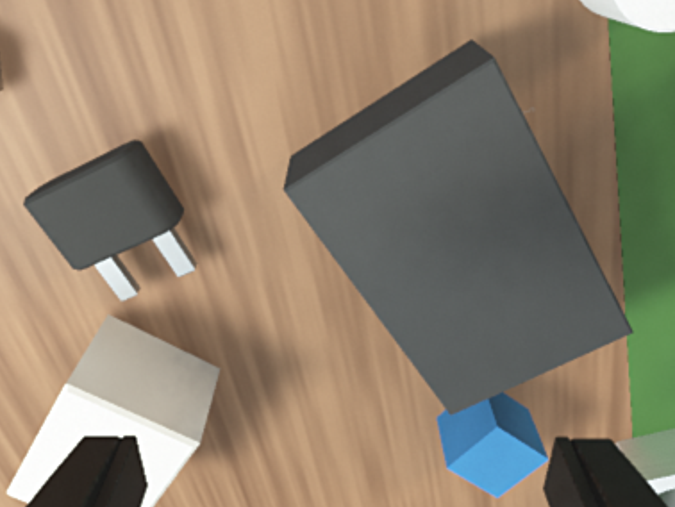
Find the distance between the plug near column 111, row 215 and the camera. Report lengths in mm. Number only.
172

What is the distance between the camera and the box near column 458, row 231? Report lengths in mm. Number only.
161

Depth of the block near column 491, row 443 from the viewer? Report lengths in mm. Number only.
203

